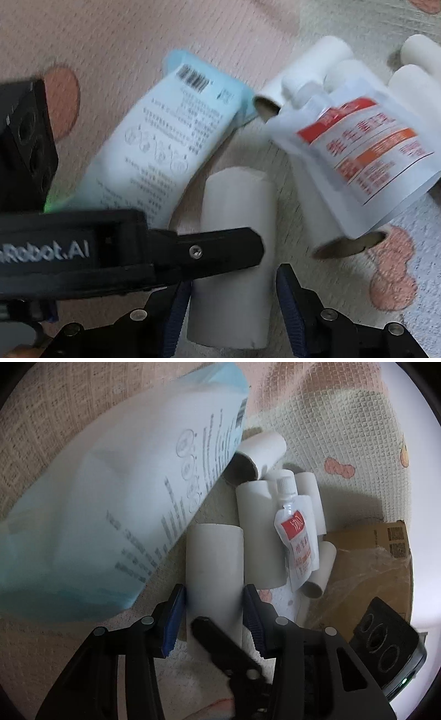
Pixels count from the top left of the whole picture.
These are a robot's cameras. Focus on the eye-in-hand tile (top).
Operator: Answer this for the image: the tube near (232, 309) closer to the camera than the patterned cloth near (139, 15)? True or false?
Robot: True.
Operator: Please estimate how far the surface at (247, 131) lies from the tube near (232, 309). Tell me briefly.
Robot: approx 5.4 in
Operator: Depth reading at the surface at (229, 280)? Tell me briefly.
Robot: Roughly 3.9 in.
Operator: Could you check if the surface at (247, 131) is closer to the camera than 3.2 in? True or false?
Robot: False.
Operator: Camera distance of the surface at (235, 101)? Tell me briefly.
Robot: Roughly 6.9 in.
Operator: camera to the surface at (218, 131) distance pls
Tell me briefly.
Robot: 6.8 in, roughly.
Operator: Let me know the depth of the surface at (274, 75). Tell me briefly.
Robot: 8.8 in.
